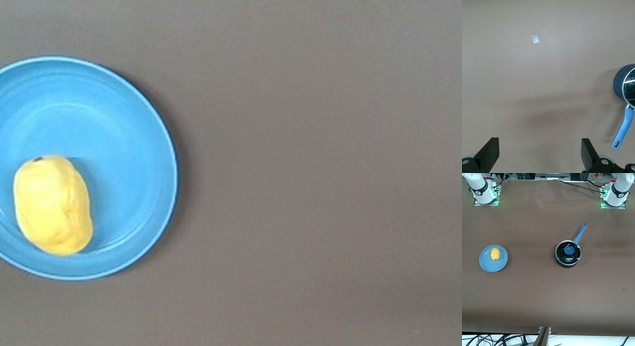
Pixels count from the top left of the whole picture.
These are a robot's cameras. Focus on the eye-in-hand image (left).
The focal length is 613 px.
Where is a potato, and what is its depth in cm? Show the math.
Pixel: (56, 205)
Edge pixels: (46, 156), (59, 256)
Apparent size = √((59 − 46)² + (256 − 156)²) = 101 px
Actual size ≈ 8.8 cm
Distance from the camera = focal length × actual size ÷ apparent size = 613 × 8.8 ÷ 101 = 53.4 cm
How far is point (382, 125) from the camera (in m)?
0.546
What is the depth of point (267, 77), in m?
0.533
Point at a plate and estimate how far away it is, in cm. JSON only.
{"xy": [126, 142], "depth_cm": 54.1}
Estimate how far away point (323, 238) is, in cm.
57.3
